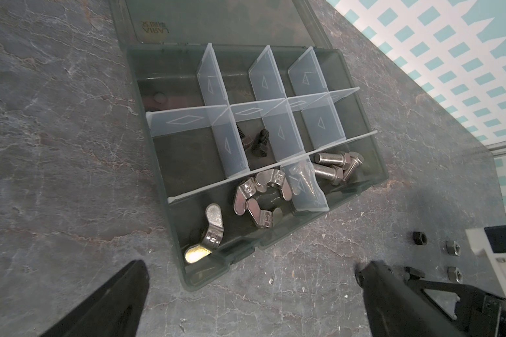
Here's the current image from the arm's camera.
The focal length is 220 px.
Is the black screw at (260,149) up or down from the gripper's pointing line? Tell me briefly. Go down.
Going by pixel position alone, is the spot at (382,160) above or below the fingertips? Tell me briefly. In the photo, the spot at (382,160) is above the fingertips.
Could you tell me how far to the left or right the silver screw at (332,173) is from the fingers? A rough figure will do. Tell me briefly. About 11 cm right, I think.
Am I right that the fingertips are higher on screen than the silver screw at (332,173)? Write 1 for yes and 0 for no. 0.
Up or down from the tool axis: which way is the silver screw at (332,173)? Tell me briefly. Shift down.
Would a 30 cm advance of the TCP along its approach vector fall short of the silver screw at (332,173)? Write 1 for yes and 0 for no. 0
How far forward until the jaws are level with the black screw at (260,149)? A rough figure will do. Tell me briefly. 17 cm or so.
